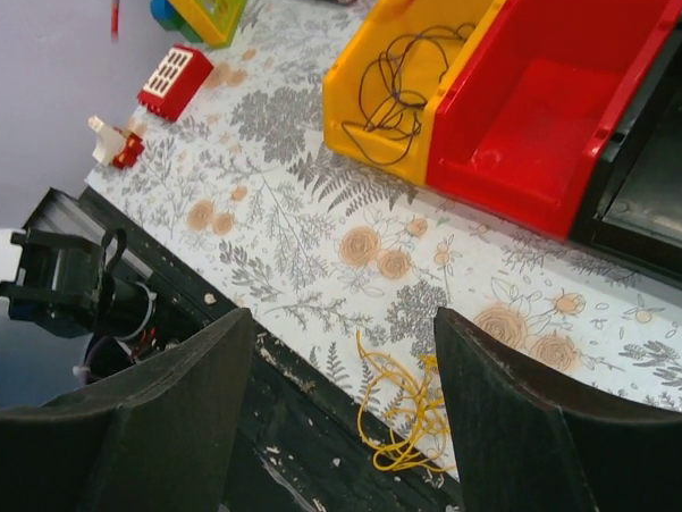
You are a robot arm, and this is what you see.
Operator: Which is farther from the spot the photo was taken from, the spot at pixel 624,25 or the spot at pixel 208,509?
Robot: spot at pixel 624,25
Operator: i need the depth for the spot at pixel 668,380
(Unit: meters) Digits only.
Robot: 0.283
Operator: How much distance separates the camera from the spot at pixel 401,228? (Unit: meters) Digits only.
Robot: 0.408
Operator: Is the distance from the camera to the spot at pixel 561,335 greater than the distance to the spot at pixel 251,137?
Robot: no
Operator: Let me know the depth of the spot at pixel 159,208. (Unit: meters) Digits only.
Robot: 0.565
